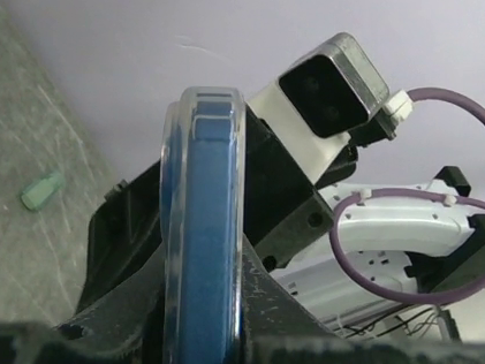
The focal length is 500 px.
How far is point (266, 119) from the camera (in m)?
0.27
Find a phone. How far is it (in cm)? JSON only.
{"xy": [205, 222], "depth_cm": 7.8}
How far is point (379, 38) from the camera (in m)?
0.74
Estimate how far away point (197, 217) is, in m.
0.08
